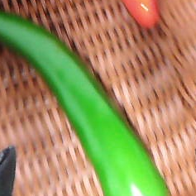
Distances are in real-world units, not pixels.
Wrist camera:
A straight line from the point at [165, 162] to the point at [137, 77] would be 52 millimeters long.
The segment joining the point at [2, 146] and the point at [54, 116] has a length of 32 millimeters.
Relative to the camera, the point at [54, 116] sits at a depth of 215 millimeters.
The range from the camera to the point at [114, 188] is 183 millimeters.
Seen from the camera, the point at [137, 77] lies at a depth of 221 millimeters.
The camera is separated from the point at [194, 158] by 218 millimeters.
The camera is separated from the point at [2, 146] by 211 millimeters.
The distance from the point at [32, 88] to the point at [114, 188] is 75 millimeters.
